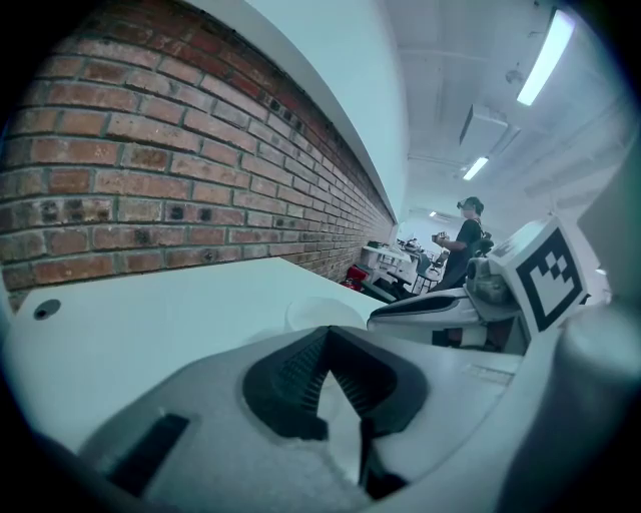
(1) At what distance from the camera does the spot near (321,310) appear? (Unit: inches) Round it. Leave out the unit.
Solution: 9
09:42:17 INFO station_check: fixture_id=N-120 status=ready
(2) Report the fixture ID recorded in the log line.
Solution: The fixture ID is N-120.
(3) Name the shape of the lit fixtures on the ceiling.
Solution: Long, thin rectangles
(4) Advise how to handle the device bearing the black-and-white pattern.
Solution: Keep the printed pattern uncovered
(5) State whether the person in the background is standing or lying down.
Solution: The person in the background is standing.
